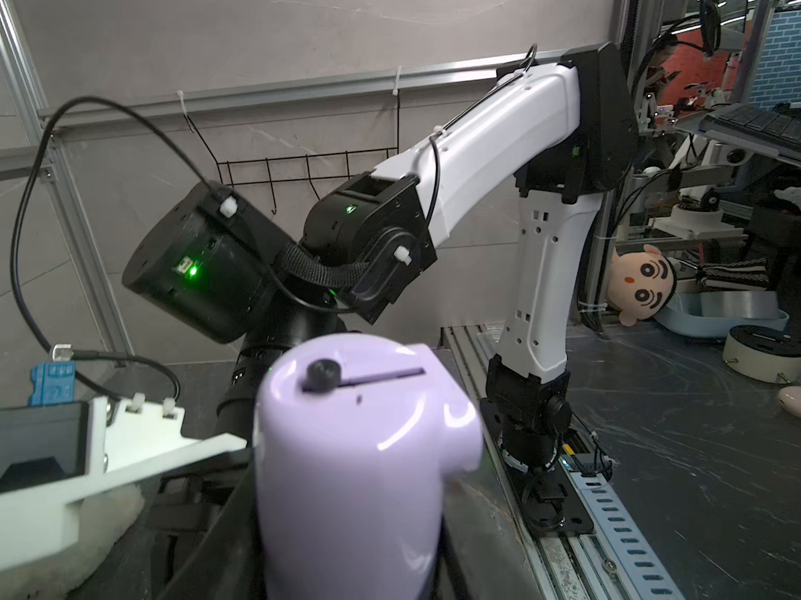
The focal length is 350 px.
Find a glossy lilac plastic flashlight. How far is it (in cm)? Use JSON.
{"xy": [353, 459], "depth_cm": 6.0}
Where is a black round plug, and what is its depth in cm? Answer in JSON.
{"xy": [321, 375], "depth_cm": 7.0}
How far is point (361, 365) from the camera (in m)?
0.075
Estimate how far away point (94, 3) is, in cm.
60.8
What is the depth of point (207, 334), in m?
0.194
